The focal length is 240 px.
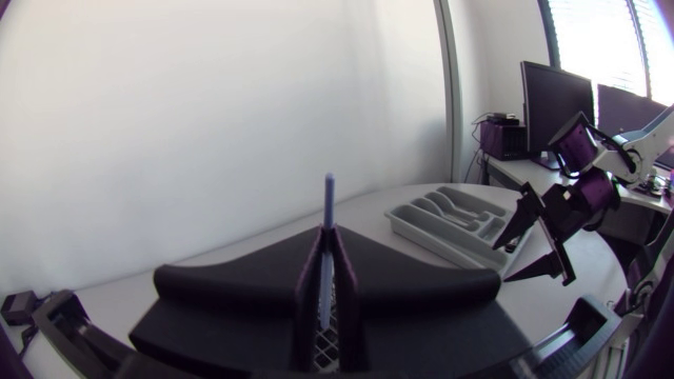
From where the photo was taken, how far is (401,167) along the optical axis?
3.504 ft

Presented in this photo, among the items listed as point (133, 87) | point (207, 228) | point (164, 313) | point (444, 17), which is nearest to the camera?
point (164, 313)

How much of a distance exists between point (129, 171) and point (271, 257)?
641 millimetres

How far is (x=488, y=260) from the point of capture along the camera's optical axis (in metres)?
0.43

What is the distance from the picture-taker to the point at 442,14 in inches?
28.45

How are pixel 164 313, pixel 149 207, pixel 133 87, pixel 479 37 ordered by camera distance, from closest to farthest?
pixel 164 313, pixel 133 87, pixel 149 207, pixel 479 37

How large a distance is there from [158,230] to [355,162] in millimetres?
710

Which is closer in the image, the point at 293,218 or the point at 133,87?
the point at 133,87

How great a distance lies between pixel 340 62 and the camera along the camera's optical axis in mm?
780

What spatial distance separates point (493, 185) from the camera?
1253 millimetres

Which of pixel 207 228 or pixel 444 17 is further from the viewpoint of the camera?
pixel 444 17

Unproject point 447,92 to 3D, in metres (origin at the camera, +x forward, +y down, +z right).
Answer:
(0.838, -0.321, 0.484)

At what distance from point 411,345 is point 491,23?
247.0cm

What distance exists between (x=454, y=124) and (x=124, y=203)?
45.72 inches

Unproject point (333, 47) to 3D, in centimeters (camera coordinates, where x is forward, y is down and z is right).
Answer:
(75.0, -43.0, 2.2)

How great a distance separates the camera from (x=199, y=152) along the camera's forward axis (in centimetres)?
57.6

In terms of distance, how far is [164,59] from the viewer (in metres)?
0.47

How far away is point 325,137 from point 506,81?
6.177 feet

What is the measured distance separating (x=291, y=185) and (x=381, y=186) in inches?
16.92

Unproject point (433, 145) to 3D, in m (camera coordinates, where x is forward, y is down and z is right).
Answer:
(1.192, -0.140, 0.573)

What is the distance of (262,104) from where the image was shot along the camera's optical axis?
0.66m

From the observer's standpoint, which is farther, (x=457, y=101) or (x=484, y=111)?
(x=484, y=111)

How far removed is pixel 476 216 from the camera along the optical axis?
590 mm
